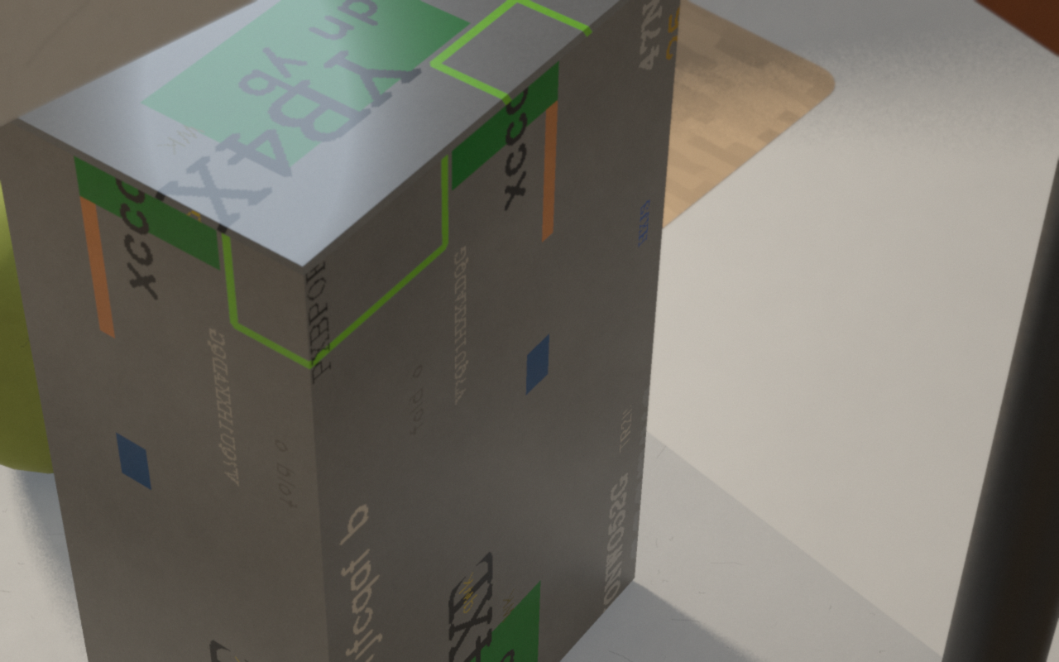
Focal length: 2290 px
**Question:** Depth to point x=987, y=492, please.
**Answer:** 42.7 cm

**Question:** What's the depth to point x=166, y=450?
**Answer:** 37.3 cm

**Question:** Pick the farther one: point x=907, y=220 or point x=88, y=14.
**Answer:** point x=907, y=220

**Question:** Report the depth value at point x=458, y=436.
**Answer:** 38.6 cm

**Question:** Find the distance between point x=356, y=546 and the camera.
**Answer:** 37.2 cm

**Question:** Range to point x=314, y=239?
**Answer:** 32.5 cm

**Question:** Next, the distance between point x=314, y=239 and point x=987, y=492.
**Answer:** 16.0 cm

**Question:** Point x=356, y=546 is how far from point x=88, y=14?
**Answer:** 18.4 cm

